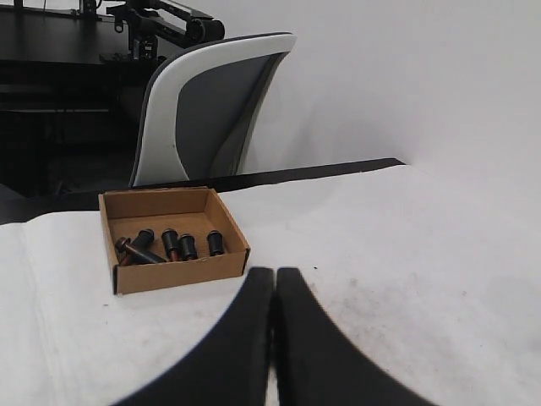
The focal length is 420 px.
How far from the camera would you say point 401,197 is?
31.60 inches

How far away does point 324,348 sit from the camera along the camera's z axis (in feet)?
0.250

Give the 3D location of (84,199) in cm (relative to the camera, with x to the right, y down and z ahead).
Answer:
(-26.8, 2.1, 60.4)

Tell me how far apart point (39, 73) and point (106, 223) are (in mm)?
952

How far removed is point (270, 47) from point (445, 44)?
0.382 metres

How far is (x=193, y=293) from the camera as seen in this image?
0.471 metres

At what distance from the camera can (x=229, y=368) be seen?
69 millimetres

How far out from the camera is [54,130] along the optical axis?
204.7 centimetres

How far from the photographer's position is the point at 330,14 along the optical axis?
43.13 inches

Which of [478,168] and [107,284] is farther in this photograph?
[478,168]

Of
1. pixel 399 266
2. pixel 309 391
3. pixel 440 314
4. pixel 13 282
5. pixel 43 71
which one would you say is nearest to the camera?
pixel 309 391

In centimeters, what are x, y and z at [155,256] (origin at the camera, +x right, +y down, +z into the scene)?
(-13.3, 8.3, 48.4)

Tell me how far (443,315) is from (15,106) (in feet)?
7.752

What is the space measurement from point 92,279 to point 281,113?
97.5 centimetres

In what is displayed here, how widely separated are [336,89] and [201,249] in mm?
727

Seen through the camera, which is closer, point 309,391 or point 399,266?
point 309,391

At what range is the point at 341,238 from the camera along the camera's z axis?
631 millimetres

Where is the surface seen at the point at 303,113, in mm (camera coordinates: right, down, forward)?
(96, -215, 1260)

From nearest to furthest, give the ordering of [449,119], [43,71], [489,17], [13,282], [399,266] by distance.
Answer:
[13,282], [399,266], [489,17], [449,119], [43,71]

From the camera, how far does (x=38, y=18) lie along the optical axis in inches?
69.73

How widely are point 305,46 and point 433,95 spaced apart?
448 mm

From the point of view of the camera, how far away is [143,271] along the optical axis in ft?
1.474
